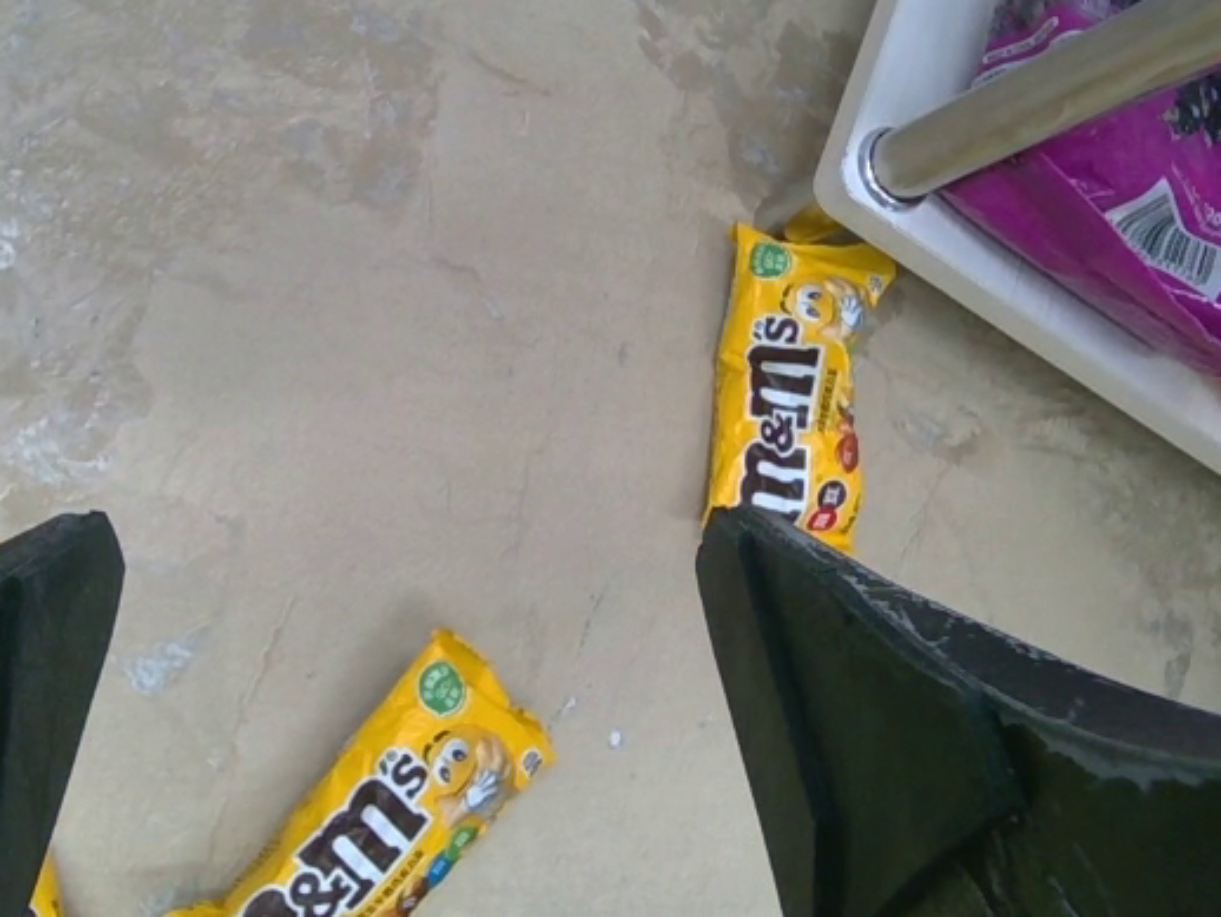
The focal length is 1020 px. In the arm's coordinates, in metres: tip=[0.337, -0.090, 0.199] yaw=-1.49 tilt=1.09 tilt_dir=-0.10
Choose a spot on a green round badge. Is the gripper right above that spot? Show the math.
Green round badge: at (439, 687)
Spot straight below the gripper: (244, 568)
Error right in the image ≈ 0.057 m
Error up in the image ≈ -0.036 m
Image right, in the arm's axes = (cos(yaw), sin(yaw)) = (cos(-1.49), sin(-1.49)) = (0.081, -0.997)
Image up, in the arm's axes = (-sin(yaw), cos(yaw)) = (0.997, 0.081)
Move = error right · image right + error up · image up = 0.057 · (0.081, -0.997) + (-0.036) · (0.997, 0.081) = (-0.031, -0.060) m
Target = tip + move = (0.337, -0.090) + (-0.031, -0.060) = (0.306, -0.150) m
Length of the move = √((-0.031)² + (-0.060)²) = 0.068 m
Lined up (within 0.02 m)? 0.068 ≥ 0.02, so no
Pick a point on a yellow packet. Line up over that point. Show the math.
Yellow packet: at (807, 286)
Spot straight below the gripper: (244, 568)
Error right in the image ≈ 0.194 m
Error up in the image ≈ 0.104 m
Image right, in the arm's axes = (cos(yaw), sin(yaw)) = (cos(-1.49), sin(-1.49)) = (0.081, -0.997)
Image up, in the arm's axes = (-sin(yaw), cos(yaw)) = (0.997, 0.081)
Move = error right · image right + error up · image up = 0.194 · (0.081, -0.997) + 0.104 · (0.997, 0.081) = (0.119, -0.185) m
Target = tip + move = (0.337, -0.090) + (0.119, -0.185) = (0.456, -0.275) m
Length of the move = √(0.119² + (-0.185)²) = 0.220 m
Lined up already (within 0.02 m)? 0.220 ≥ 0.02, so no
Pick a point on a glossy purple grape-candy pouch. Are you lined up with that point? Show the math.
Glossy purple grape-candy pouch: at (1203, 208)
Spot straight below the gripper: (244, 568)
Error right in the image ≈ 0.293 m
Error up in the image ≈ 0.118 m
Image right, in the arm's axes = (cos(yaw), sin(yaw)) = (cos(-1.49), sin(-1.49)) = (0.081, -0.997)
Image up, in the arm's axes = (-sin(yaw), cos(yaw)) = (0.997, 0.081)
Move = error right · image right + error up · image up = 0.293 · (0.081, -0.997) + 0.118 · (0.997, 0.081) = (0.141, -0.283) m
Target = tip + move = (0.337, -0.090) + (0.141, -0.283) = (0.478, -0.373) m
Length of the move = √(0.141² + (-0.283)²) = 0.316 m
Lined up (within 0.02 m)? 0.316 ≥ 0.02, so no
